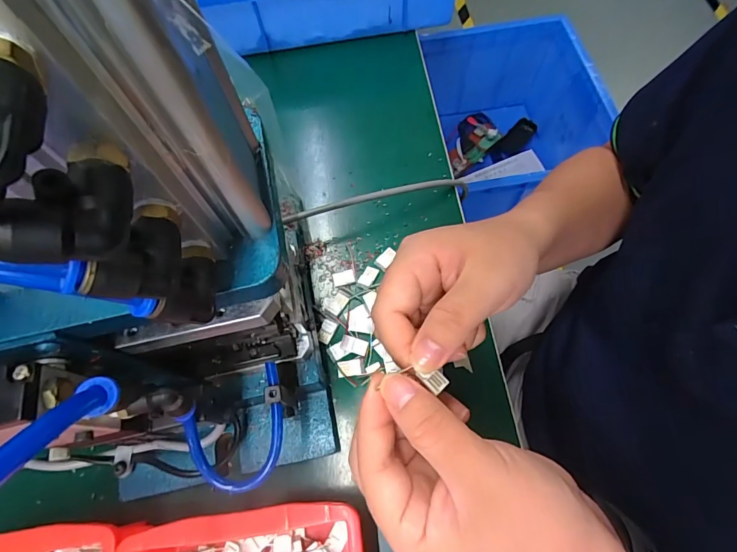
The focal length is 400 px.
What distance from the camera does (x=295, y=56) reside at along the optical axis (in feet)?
1.45

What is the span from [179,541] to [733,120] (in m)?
0.39

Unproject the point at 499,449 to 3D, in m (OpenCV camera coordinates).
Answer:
(0.059, 0.078, 0.180)

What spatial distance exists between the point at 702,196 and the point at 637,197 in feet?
0.27

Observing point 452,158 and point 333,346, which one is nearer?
point 333,346

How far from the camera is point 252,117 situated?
0.18 metres

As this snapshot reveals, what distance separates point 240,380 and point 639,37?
1964 mm

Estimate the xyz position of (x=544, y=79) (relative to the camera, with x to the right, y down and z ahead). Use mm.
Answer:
(397, -441, 906)

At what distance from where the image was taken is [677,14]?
146.1 centimetres

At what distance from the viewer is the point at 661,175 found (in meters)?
0.29

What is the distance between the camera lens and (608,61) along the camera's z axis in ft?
5.37

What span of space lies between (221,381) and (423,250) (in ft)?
0.54

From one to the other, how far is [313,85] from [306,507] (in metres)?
0.40

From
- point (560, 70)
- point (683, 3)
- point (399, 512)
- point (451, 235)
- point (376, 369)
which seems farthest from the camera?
point (683, 3)

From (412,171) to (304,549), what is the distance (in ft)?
1.00

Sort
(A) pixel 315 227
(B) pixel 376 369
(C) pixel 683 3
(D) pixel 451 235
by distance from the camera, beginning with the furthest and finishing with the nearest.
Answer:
(C) pixel 683 3
(A) pixel 315 227
(B) pixel 376 369
(D) pixel 451 235

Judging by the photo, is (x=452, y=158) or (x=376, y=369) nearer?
(x=376, y=369)

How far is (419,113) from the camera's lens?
1.283 feet

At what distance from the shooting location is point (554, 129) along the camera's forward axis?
0.90 metres

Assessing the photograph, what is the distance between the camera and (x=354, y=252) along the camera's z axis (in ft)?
1.14

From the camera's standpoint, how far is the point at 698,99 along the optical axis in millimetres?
257

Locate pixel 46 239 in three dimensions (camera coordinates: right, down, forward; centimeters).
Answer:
(-6.5, -0.7, 8.1)
